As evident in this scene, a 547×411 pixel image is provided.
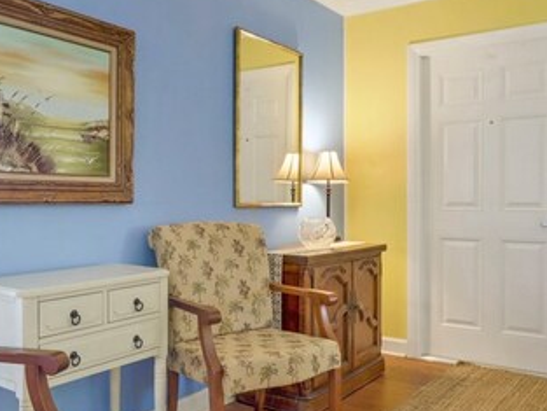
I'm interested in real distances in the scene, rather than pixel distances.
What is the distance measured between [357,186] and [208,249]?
1.84m

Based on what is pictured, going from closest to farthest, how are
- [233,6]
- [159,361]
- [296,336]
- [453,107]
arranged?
1. [159,361]
2. [296,336]
3. [233,6]
4. [453,107]

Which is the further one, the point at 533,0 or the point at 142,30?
the point at 533,0

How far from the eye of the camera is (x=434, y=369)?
366cm

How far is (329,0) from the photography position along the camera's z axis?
4.06m

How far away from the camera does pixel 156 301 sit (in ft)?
7.23

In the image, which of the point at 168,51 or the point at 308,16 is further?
the point at 308,16

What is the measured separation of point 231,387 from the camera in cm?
213

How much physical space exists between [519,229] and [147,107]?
94.8 inches

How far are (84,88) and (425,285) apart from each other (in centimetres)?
263

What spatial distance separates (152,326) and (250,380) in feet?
1.40

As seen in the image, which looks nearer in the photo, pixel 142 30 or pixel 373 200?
pixel 142 30

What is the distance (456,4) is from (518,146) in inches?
40.2

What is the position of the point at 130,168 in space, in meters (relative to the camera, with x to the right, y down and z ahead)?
(-0.63, -0.16, 2.54)

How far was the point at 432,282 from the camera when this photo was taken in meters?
3.97

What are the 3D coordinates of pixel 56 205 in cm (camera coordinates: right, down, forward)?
(-86, 0, 230)

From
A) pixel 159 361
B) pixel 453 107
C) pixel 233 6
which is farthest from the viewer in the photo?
pixel 453 107

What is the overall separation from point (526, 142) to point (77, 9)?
2694 millimetres

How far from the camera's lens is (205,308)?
2.18m

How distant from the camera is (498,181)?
370 cm

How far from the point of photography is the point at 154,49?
2710 millimetres

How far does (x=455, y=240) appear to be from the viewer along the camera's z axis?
3878mm

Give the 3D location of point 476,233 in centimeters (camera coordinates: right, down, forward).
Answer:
(134, 19, 379)
